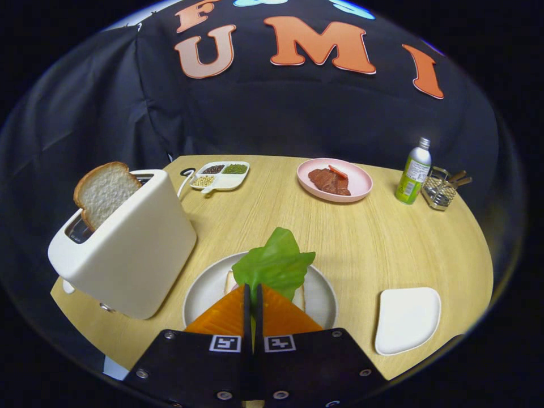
Prompt: Length of the straight line joining the cream toaster near (130, 249) and the round grey plate near (204, 292)? Reply in plain English.
Response: From the cream toaster near (130, 249) to the round grey plate near (204, 292) it is 13 centimeters.

Prompt: distance camera the surface at (285, 86)
Reply in plain English.
Response: The range from the camera to the surface at (285, 86) is 55 centimeters.

Prompt: Looking at this photo, would you say the round grey plate near (204, 292) is nearer to the camera than the cream toaster near (130, 249)? True or false?
Response: false

Prompt: I'd like to know the distance between the wooden table near (374, 243) and the surface at (330, 132). Reply in plain English.
Response: The straight-line distance between the wooden table near (374, 243) and the surface at (330, 132) is 51 centimeters.

